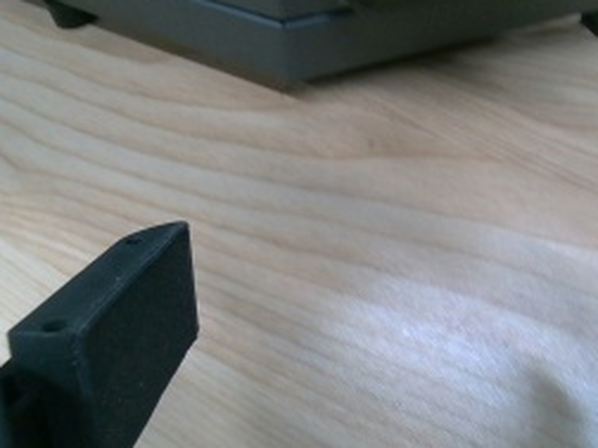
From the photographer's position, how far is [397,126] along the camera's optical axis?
99 millimetres

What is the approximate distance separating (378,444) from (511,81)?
7.7 cm

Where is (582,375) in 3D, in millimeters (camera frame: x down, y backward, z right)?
(21, -68, 39)

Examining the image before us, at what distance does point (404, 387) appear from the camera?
0.07 metres

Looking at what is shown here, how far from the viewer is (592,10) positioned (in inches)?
4.12

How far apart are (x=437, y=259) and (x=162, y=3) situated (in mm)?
72

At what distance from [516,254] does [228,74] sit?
70 mm

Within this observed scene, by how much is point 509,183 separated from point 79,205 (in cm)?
7.6

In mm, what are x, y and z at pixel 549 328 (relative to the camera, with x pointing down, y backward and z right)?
(15, -72, 37)

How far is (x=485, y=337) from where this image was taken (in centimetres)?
7.2

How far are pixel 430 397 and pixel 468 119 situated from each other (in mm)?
55

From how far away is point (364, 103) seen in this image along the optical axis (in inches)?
4.08

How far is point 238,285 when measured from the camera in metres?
0.08

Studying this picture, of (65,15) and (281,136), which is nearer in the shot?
(281,136)

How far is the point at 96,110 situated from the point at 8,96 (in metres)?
0.02

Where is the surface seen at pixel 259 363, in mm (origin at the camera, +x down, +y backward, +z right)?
(20, -74, -5)

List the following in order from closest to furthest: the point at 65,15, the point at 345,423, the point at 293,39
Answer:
the point at 345,423 < the point at 293,39 < the point at 65,15

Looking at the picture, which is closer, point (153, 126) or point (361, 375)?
point (361, 375)

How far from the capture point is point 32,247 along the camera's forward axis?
9.1 cm

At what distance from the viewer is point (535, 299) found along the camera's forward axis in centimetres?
7.5

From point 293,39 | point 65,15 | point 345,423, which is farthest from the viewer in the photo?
point 65,15

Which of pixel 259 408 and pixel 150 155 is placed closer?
pixel 259 408

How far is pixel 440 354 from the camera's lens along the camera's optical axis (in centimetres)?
7.2
